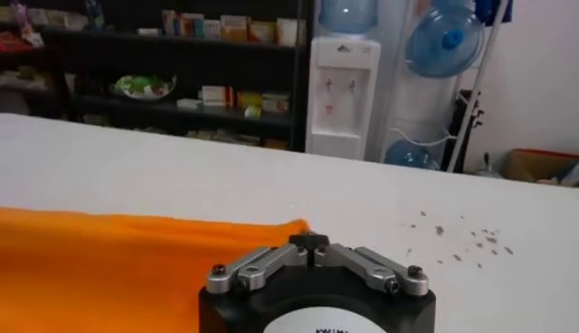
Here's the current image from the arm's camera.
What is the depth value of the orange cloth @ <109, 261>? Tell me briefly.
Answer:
It's roughly 0.279 meters from the lens.
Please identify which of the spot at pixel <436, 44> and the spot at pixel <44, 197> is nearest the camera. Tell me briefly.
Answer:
Pretty sure it's the spot at pixel <44, 197>.
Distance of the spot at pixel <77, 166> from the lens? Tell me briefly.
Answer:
Its depth is about 0.447 meters.
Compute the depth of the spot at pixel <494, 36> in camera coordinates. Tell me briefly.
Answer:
About 1.135 meters from the camera.
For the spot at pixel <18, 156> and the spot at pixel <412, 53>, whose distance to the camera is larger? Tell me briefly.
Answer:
That's the spot at pixel <412, 53>.
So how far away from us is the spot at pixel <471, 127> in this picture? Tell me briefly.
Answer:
Looks like 1.501 meters.
